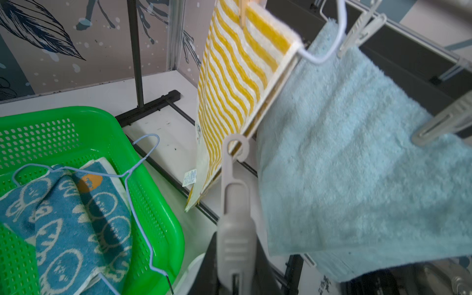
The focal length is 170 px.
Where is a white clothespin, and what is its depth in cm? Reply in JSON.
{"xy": [361, 32], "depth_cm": 21.4}
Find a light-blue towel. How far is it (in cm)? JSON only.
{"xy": [366, 200], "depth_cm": 21.0}
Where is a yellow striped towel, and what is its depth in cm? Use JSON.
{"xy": [249, 58], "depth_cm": 16.6}
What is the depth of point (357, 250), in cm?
20.1
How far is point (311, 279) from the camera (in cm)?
39.3
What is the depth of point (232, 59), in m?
0.203
